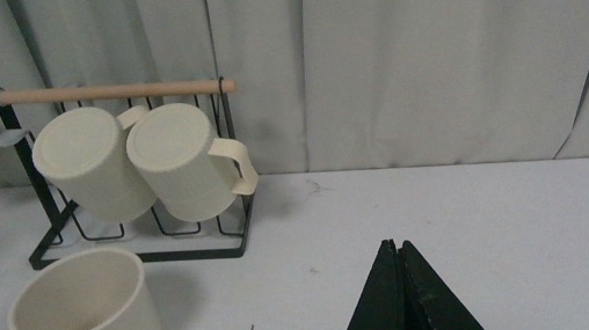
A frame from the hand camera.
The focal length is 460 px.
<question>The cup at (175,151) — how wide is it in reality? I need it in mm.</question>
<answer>I'd put it at 77 mm.</answer>
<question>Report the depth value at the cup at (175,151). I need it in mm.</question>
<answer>Looks like 398 mm.</answer>
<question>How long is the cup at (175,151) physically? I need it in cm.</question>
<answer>It's 11.8 cm long.</answer>
